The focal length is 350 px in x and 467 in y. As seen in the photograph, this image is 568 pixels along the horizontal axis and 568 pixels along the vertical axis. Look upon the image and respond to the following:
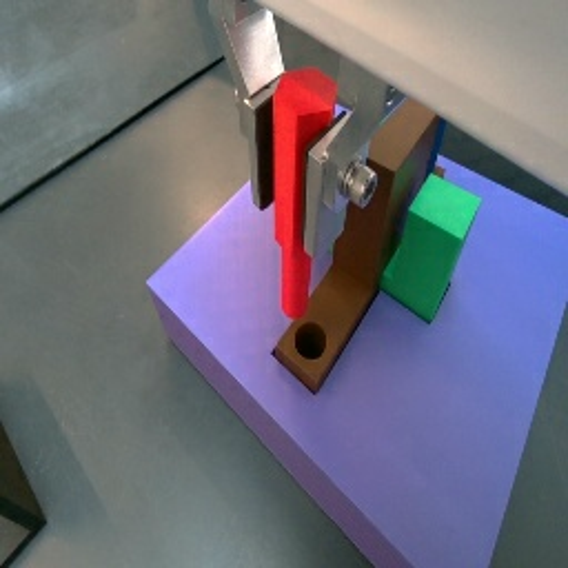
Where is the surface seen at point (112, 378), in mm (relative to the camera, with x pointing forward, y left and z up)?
(270, 130, -56)

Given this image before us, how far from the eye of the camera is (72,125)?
0.407 m

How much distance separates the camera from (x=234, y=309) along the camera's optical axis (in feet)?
0.757

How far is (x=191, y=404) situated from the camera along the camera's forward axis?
25.7cm

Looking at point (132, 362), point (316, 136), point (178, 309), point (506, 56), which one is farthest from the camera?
point (132, 362)

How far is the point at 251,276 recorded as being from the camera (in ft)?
0.801

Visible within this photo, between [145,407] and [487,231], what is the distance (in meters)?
0.273

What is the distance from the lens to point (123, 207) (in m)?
0.368

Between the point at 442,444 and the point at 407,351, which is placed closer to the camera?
the point at 442,444

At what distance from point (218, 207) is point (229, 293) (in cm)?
14.2

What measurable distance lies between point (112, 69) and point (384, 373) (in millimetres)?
433

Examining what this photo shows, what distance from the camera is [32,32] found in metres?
0.396

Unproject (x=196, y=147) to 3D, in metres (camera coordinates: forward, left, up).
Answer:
(0.414, 0.098, 0.122)

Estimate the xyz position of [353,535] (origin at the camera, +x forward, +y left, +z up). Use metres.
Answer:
(0.197, -0.044, -0.109)

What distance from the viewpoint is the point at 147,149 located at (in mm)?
416

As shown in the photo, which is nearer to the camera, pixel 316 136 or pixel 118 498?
pixel 316 136

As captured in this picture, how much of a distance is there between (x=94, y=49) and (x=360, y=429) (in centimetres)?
45.7

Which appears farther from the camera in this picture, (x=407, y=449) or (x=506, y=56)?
(x=407, y=449)

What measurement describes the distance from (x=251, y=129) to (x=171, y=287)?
5.21 inches

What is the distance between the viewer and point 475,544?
0.523ft

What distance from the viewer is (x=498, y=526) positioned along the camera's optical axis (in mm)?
162

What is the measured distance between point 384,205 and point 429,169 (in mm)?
109

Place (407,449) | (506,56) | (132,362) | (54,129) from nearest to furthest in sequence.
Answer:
(506,56) → (407,449) → (132,362) → (54,129)
